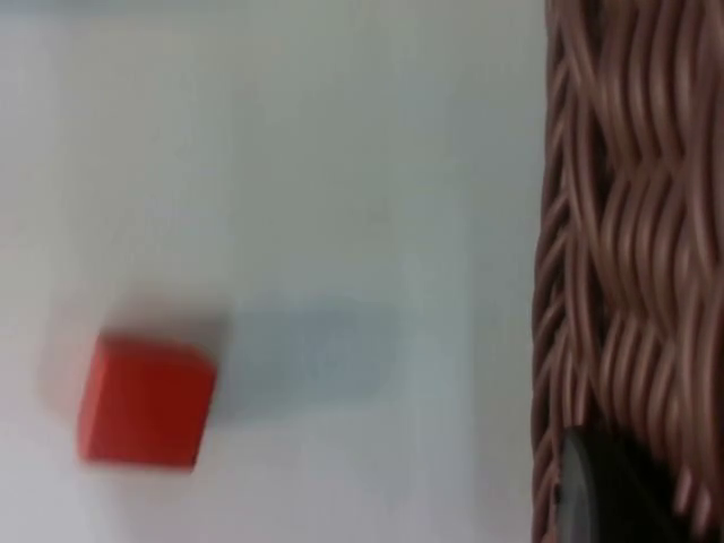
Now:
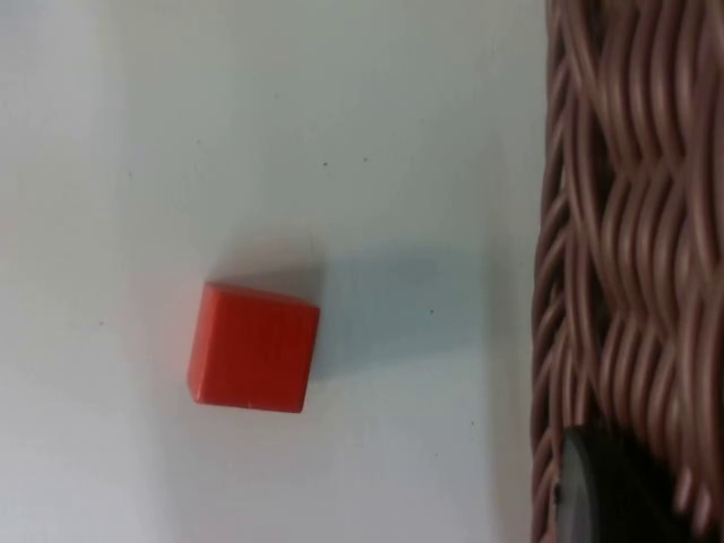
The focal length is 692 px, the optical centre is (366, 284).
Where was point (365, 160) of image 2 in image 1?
[276, 213]
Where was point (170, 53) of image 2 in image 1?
[76, 98]
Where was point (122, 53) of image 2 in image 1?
[25, 95]
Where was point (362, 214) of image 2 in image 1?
[270, 267]
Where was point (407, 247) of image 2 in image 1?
[314, 300]
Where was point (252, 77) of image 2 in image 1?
[163, 126]
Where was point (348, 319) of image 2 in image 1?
[250, 371]
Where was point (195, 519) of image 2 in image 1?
out of view
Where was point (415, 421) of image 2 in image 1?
[312, 473]
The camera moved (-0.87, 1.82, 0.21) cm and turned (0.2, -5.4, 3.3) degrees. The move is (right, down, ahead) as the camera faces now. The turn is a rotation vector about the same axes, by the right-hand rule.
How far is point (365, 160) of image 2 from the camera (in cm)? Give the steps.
In image 1: (276, 213)
Lens distortion: small
Corrected for the turn = (276, 213) rotated by (-0.2, 5.4, -3.3) degrees = (338, 219)
Shift in y = 219 - 160 = 59 px
Pixels from centre = 219 - 284 = -65 px
Depth = (focal length · move down - pixels from centre · move ahead) / shift = (692 · 1.82 - (-65) · 0.21) / 59 = (1259.44 - (-13.65)) / 59 = 1273.09 / 59 = 21.6 cm
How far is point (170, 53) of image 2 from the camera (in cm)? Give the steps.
In image 1: (76, 98)
Lens distortion: small
Corrected for the turn = (76, 98) rotated by (-0.2, 5.4, -3.3) degrees = (141, 122)
Shift in y = 122 - 53 = 69 px
Pixels from centre = 122 - 284 = -162 px
Depth = (focal length · move down - pixels from centre · move ahead) / shift = (692 · 1.82 - (-162) · 0.21) / 69 = (1259.44 - (-34.02)) / 69 = 1293.46 / 69 = 18.7 cm
